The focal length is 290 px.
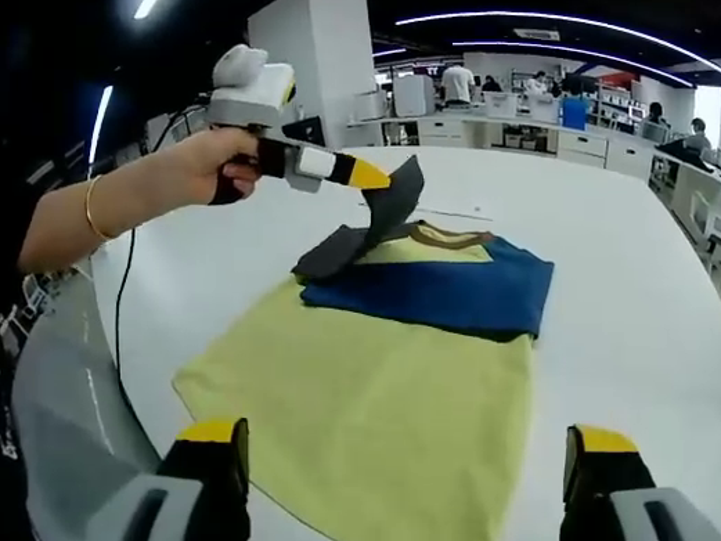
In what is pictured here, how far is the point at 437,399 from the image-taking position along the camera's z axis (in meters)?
0.224

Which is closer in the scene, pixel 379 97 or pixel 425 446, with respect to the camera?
pixel 425 446

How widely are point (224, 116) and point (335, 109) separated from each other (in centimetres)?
290.1

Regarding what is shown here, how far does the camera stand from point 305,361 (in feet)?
0.948

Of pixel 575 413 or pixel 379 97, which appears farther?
pixel 379 97

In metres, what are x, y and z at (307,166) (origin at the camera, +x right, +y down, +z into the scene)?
(-0.043, -0.082, 0.218)

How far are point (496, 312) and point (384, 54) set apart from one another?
734.0 cm

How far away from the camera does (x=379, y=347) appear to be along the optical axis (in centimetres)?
28.6

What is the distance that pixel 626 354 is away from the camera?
0.642 ft

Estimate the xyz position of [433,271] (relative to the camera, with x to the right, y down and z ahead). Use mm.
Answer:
(95, 2, 369)

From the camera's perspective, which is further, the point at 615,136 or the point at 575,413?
the point at 615,136

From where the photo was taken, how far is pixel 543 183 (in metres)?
0.609

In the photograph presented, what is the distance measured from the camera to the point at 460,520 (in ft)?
0.440

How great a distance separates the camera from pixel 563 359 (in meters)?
0.221

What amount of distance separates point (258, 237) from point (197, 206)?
643 millimetres

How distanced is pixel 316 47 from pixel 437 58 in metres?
4.745

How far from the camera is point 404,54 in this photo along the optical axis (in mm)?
5404
